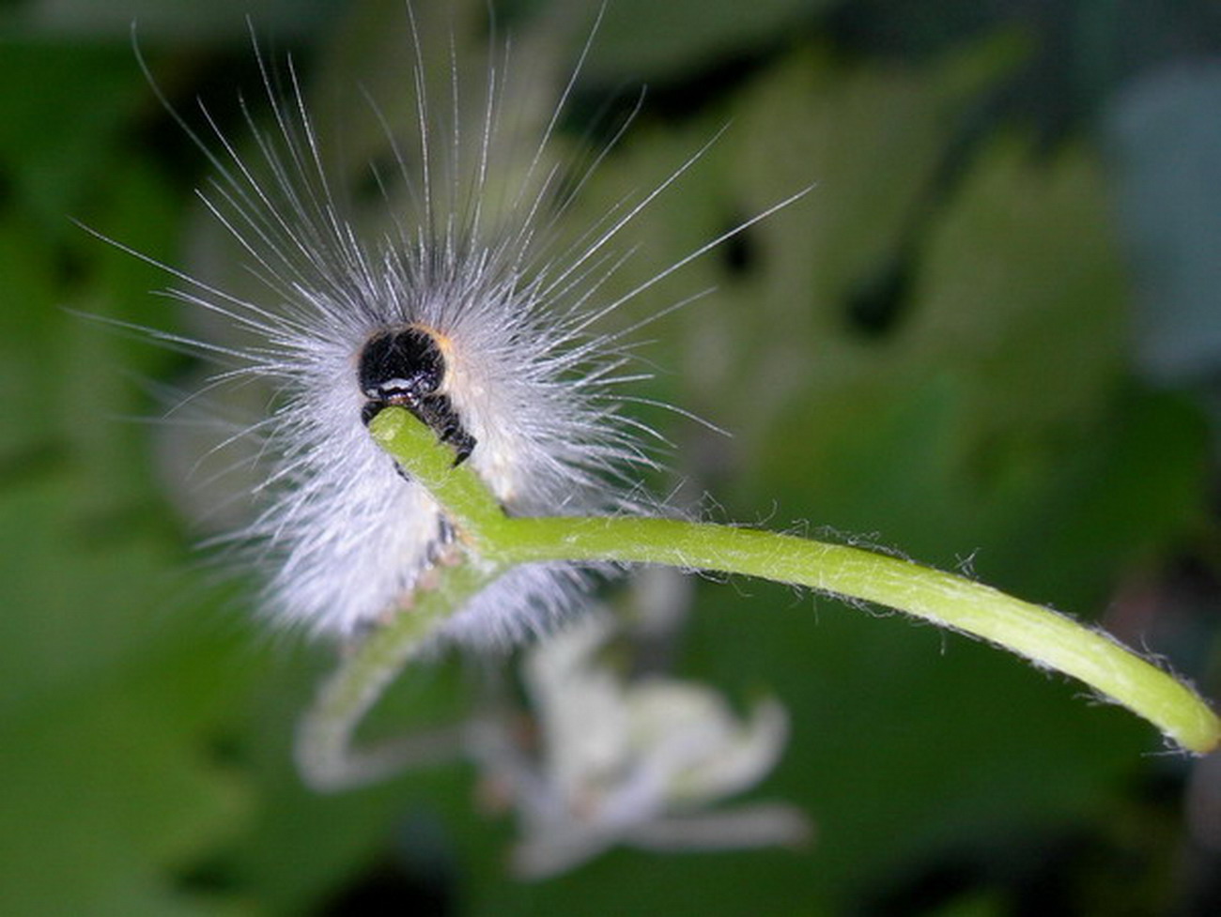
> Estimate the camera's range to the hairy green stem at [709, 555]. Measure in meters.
0.06 m.
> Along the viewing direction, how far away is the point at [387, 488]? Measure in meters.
0.07 m.
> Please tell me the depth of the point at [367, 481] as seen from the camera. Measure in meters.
0.07 m.
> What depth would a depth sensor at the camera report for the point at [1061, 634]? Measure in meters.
0.06 m.
